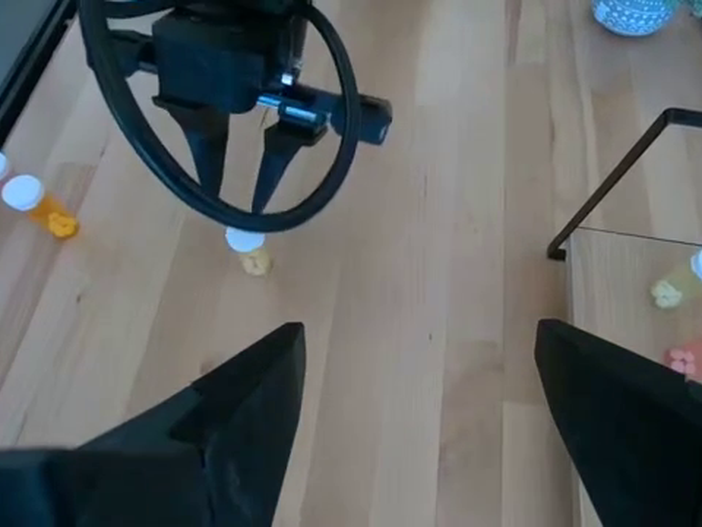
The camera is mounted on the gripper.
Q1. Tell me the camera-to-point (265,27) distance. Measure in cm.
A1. 23.0

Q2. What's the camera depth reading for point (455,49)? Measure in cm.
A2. 51.7

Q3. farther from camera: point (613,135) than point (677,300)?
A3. Yes

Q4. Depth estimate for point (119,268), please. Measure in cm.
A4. 40.3

